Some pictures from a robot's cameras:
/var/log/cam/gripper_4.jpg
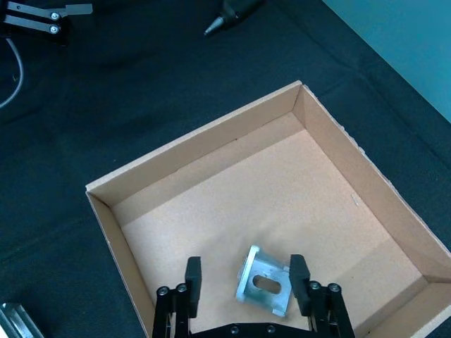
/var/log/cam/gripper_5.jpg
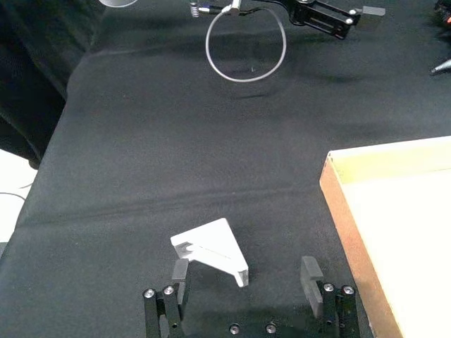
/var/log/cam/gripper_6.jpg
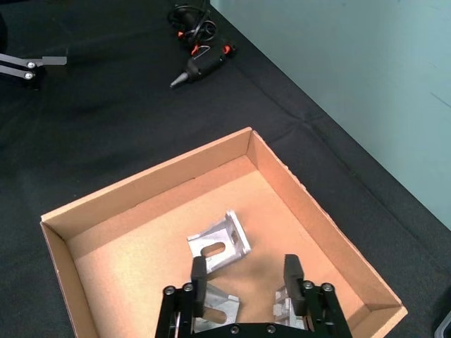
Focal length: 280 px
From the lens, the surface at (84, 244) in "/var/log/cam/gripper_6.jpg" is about 23.8 centimeters away.
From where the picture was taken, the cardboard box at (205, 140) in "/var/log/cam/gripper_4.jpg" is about 23.9 centimeters away.
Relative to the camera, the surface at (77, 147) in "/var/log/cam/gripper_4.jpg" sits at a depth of 25.9 centimeters.
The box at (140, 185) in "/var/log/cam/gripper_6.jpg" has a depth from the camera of 24.7 centimeters.
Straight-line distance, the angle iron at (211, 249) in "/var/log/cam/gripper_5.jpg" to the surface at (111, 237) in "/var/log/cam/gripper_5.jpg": 9.4 centimeters.
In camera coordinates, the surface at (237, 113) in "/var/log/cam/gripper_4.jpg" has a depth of 23.3 centimeters.
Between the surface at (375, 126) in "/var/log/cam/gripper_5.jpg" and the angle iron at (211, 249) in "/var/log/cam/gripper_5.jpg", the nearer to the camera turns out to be the angle iron at (211, 249) in "/var/log/cam/gripper_5.jpg".
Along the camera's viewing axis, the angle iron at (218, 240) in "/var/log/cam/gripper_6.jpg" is 24.8 centimeters out.
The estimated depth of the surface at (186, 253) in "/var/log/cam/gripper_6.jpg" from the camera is 24.5 centimeters.
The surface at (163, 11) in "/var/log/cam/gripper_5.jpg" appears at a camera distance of 45.6 centimeters.
